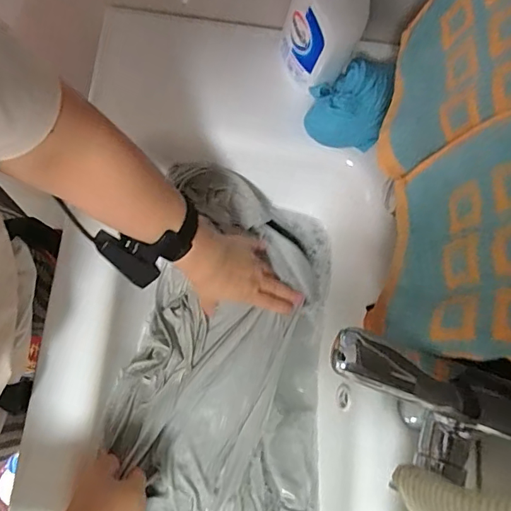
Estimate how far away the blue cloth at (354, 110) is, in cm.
56.5
